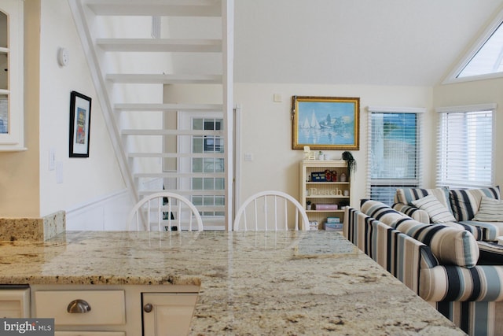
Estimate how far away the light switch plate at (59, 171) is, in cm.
177.9
